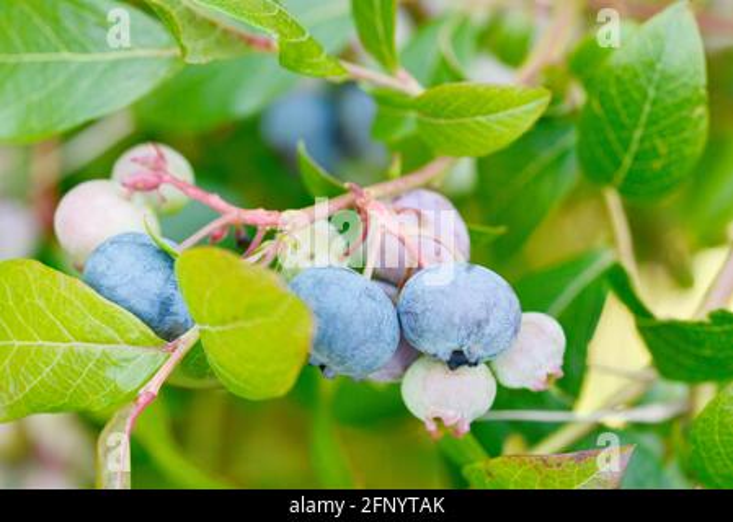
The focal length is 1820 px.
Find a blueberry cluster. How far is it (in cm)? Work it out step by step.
Position in the image: (345, 302)
Edges: (56, 214), (560, 356)
Span in pixels = √((560 − 56)² + (356 − 214)²) = 524 px
Real span ≈ 6.5 cm
Depth = focal length × real span ÷ span in pixels = 1820 × 6.5 ÷ 524 = 22.6 cm
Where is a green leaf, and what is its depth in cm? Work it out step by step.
Position in the image: (549, 472)
Edges: (466, 475), (624, 468)
Span in pixels = √((624 − 466)² + (475 − 468)²) = 158 px
Real span ≈ 2.0 cm
Depth = focal length × real span ÷ span in pixels = 1820 × 2.0 ÷ 158 = 23.0 cm
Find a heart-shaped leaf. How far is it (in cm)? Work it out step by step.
Position in the image: (245, 322)
Edges: (196, 248), (289, 389)
Span in pixels = √((289 − 196)² + (389 − 248)²) = 169 px
Real span ≈ 1.9 cm
Depth = focal length × real span ÷ span in pixels = 1820 × 1.9 ÷ 169 = 20.5 cm
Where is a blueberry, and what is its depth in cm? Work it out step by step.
Position in the image: (459, 314)
Edges: (399, 304), (519, 323)
Span in pixels = √((519 − 399)² + (323 − 304)²) = 121 px
Real span ≈ 1.5 cm
Depth = focal length × real span ÷ span in pixels = 1820 × 1.5 ÷ 121 = 22.6 cm
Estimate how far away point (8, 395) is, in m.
0.227
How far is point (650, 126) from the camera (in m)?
0.277
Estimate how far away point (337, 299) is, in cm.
21.3
